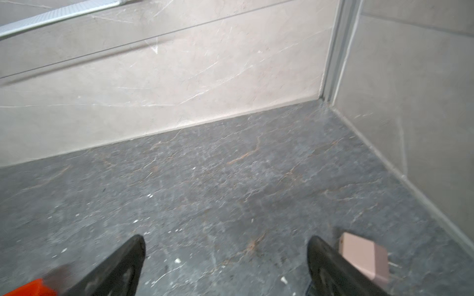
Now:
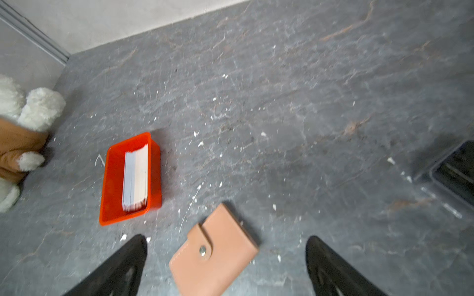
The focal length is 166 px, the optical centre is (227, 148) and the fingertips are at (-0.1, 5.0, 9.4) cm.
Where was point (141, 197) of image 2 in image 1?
out of view
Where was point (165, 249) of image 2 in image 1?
out of view
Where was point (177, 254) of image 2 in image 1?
out of view
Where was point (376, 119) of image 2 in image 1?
[269, 235]
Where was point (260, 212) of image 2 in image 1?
out of view
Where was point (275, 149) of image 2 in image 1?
[187, 279]
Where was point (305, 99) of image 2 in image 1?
[215, 218]
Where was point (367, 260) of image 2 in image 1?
out of view
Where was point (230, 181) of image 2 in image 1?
out of view
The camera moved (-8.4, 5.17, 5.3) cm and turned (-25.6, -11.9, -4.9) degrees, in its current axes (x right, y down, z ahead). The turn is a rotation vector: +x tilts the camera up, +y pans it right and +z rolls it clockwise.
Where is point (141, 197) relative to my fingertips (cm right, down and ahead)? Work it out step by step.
Match in image 1: out of view, so can't triangulate
Depth by eye ≈ 25.1 cm
Right of the camera ≈ -12.9 cm
Down from the camera ≈ 6.9 cm
Offset = (right, down, depth) - fingertips = (-12.9, 6.9, 25.1) - (-0.1, 5.0, 9.4) = (-12.8, 1.9, 15.7) cm
Between the fingers? no
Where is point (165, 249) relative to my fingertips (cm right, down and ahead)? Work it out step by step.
Match in image 1: out of view, so can't triangulate
Depth by eye ≈ 25.4 cm
Right of the camera ≈ -9.3 cm
Down from the camera ≈ 14.5 cm
Offset = (right, down, depth) - fingertips = (-9.3, 14.5, 25.4) - (-0.1, 5.0, 9.4) = (-9.2, 9.5, 16.0) cm
Between the fingers? no
